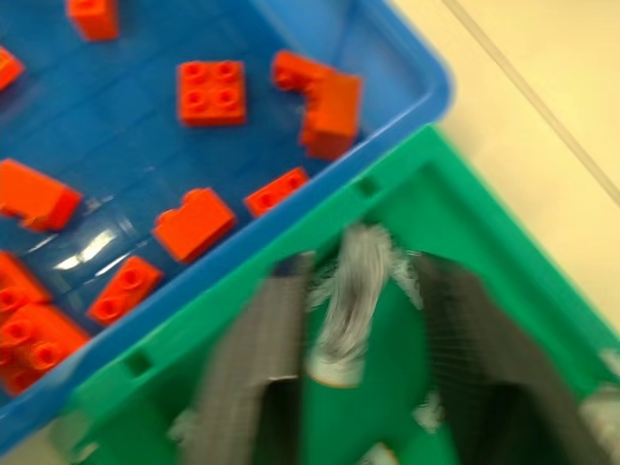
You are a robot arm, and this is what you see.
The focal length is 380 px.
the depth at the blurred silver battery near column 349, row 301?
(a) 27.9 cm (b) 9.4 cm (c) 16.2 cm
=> (c)
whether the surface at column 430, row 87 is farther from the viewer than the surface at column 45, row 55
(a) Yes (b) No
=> (b)
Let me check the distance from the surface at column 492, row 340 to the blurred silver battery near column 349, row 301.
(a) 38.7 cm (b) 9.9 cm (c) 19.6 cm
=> (b)
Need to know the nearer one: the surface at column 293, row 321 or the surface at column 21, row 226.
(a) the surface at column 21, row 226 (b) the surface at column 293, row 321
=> (b)
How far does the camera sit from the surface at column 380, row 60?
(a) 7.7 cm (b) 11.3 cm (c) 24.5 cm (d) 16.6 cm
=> (d)
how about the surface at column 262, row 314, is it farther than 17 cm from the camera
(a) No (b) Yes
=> (a)
